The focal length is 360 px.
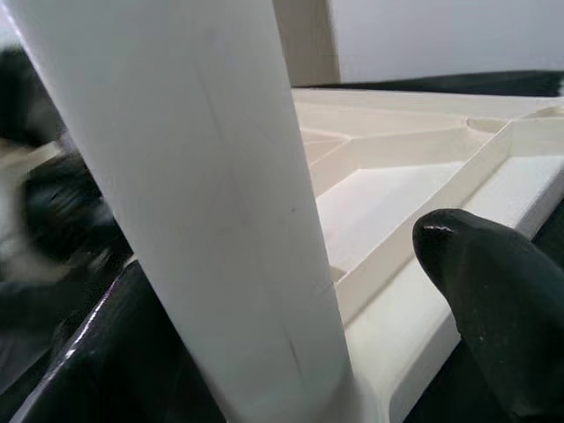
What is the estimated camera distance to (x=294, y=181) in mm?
63

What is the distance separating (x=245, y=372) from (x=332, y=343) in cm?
2.1

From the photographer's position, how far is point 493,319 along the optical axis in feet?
0.220

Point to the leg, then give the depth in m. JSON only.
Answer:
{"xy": [203, 194], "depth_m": 0.056}

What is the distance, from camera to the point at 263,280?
62mm

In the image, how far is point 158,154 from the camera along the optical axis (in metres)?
0.055

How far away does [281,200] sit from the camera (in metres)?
0.062

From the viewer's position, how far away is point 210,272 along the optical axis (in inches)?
2.35

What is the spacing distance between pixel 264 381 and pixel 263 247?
0.097ft

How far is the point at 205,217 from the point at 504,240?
60mm

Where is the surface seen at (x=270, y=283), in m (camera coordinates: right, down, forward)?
(-0.002, 0.014, 0.063)

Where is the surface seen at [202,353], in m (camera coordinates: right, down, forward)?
(-0.016, 0.028, 0.069)

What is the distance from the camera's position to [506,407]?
0.224 feet

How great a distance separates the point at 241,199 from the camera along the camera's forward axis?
2.26 inches

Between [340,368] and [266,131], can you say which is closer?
[266,131]
